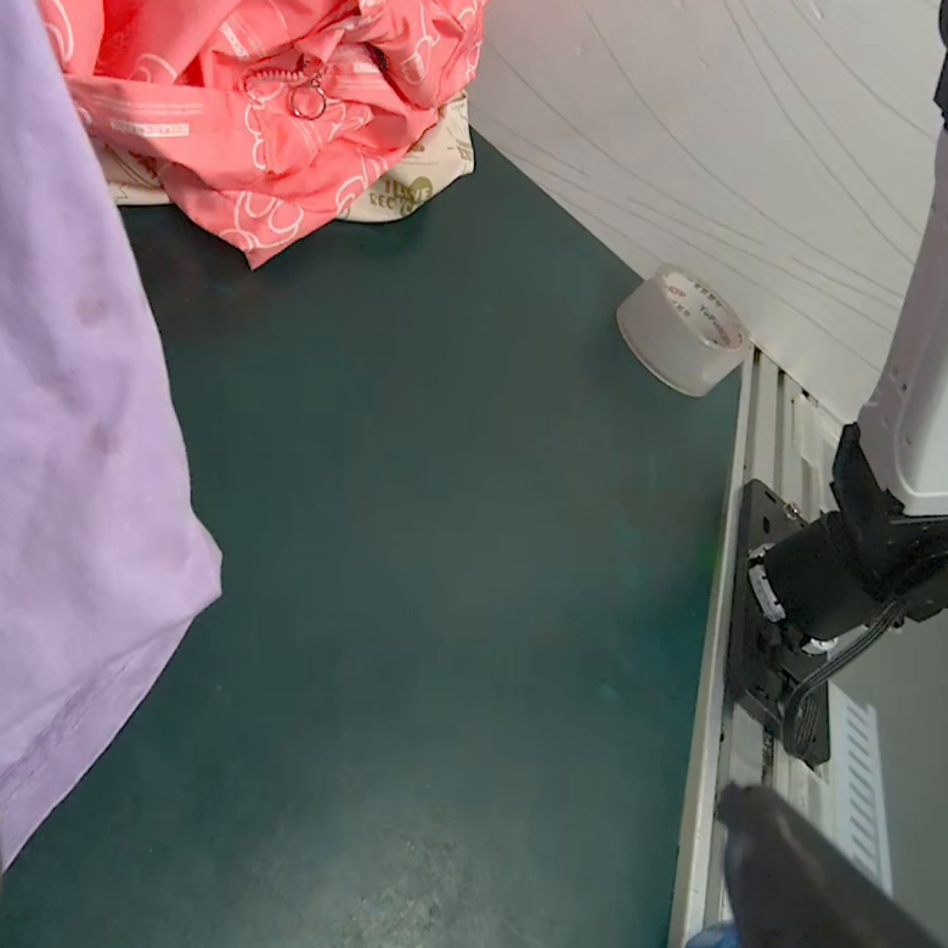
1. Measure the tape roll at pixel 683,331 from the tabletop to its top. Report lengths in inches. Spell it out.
Two inches
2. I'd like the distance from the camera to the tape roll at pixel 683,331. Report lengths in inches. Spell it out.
Twenty-five inches
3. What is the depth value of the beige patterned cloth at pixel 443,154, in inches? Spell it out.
Twenty-three inches
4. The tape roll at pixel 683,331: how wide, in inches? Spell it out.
Four inches
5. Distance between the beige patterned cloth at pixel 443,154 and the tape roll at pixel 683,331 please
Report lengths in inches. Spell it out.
Nine inches
